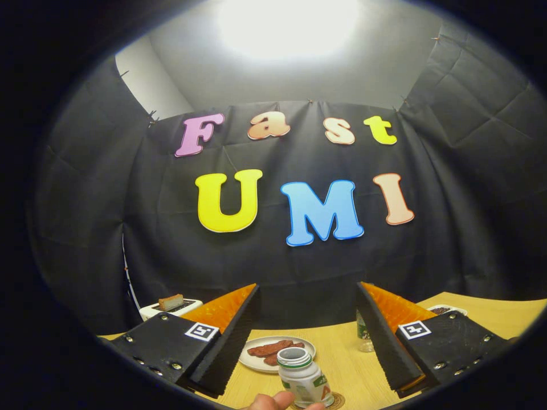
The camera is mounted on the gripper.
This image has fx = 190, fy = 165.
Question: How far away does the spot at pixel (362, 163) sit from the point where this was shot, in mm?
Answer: 808 mm

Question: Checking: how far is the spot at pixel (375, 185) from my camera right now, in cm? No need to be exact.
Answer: 76 cm

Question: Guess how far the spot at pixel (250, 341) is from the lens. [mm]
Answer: 343 mm

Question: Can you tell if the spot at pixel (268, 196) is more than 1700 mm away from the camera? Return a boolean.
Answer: false

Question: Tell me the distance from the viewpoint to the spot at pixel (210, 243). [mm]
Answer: 700 mm

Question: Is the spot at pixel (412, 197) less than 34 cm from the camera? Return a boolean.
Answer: false

